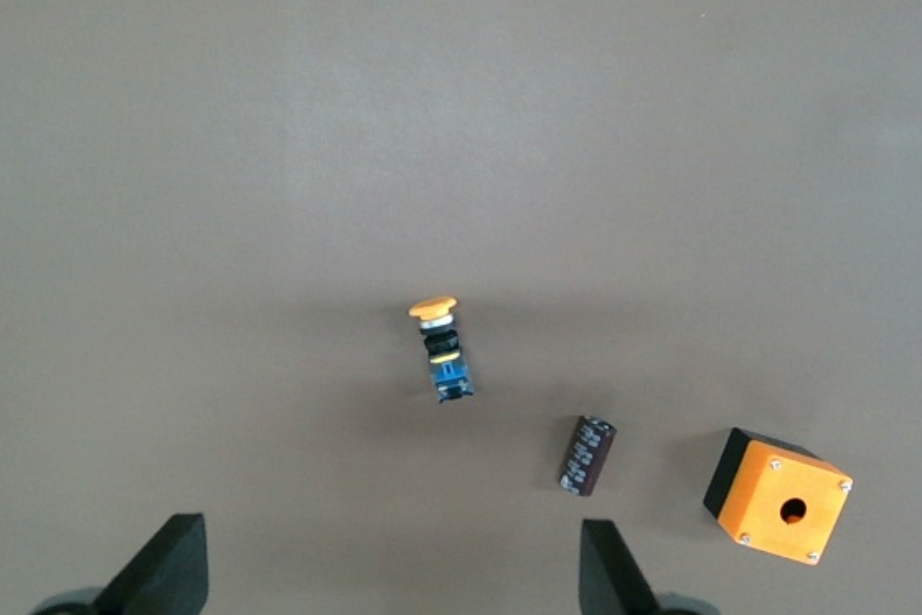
What forward advance puts the fingertips level with the orange-yellow capped button? 34.2 cm
How far is the orange box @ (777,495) laterally from where the fingertips are? 27.6 cm right
camera to the orange box distance pls 49.3 cm
Compute the lateral displacement of the orange-yellow capped button from the center of the fingertips. 1.4 cm right
